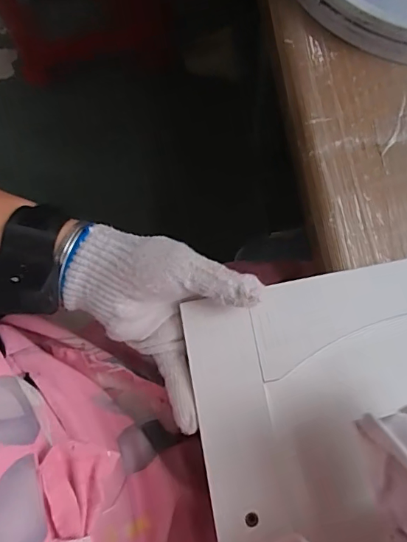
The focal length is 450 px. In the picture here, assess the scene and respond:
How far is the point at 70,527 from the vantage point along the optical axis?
0.246 meters

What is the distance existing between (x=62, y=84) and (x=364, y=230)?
49.56 inches

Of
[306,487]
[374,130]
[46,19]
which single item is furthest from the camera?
[46,19]

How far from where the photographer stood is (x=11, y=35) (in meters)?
1.265

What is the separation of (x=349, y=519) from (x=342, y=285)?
6.12 inches

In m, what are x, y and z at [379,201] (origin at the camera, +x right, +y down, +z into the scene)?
(0.143, -0.057, 0.351)

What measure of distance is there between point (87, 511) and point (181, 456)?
157 mm

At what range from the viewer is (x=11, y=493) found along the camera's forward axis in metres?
0.208

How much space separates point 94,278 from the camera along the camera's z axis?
32.5 cm

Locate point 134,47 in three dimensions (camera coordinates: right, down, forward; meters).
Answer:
(-0.190, -0.621, 1.212)

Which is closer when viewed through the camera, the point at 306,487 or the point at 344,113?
the point at 306,487

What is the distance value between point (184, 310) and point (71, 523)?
0.476 feet

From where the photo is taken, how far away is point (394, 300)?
328mm

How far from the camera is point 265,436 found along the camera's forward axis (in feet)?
1.110

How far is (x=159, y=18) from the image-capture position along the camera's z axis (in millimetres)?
1130

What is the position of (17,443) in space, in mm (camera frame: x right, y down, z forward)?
(-82, 76, 221)

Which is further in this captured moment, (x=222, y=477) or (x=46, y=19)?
(x=46, y=19)

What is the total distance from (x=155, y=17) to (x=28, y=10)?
0.367 meters

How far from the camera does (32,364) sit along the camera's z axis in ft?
1.203

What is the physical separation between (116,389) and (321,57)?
1.092 ft

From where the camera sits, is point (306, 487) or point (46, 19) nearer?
point (306, 487)

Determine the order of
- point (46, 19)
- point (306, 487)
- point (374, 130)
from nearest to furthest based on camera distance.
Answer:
point (306, 487) → point (374, 130) → point (46, 19)

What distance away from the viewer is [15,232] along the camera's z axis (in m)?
0.325
